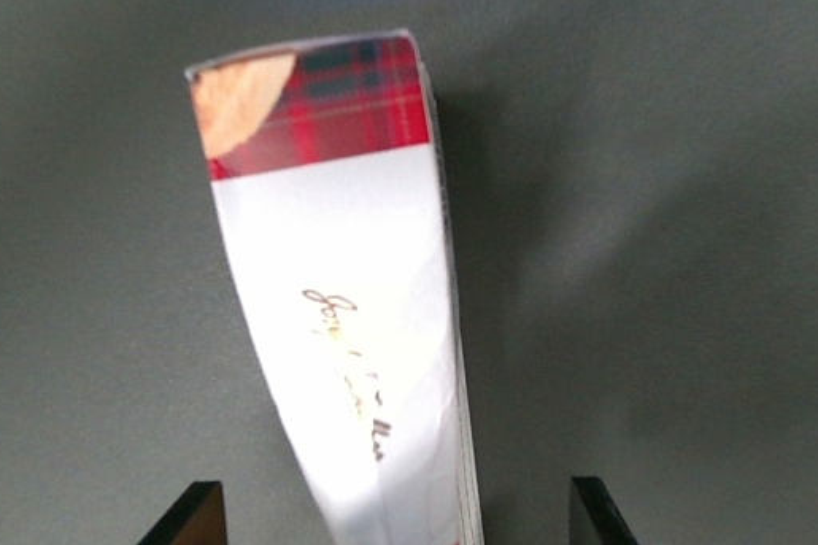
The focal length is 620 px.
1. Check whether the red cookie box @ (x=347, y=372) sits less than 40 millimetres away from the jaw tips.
Nope.
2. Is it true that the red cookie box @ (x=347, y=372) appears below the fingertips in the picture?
Nope.
